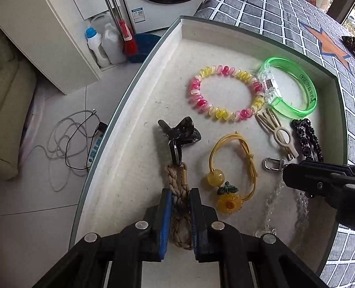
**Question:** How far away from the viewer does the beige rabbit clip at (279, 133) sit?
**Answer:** 13.5cm

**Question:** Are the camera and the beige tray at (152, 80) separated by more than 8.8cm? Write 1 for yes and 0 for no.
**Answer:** 1

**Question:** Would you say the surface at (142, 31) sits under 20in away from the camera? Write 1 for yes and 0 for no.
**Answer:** 0

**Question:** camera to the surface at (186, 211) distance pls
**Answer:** 12.0cm

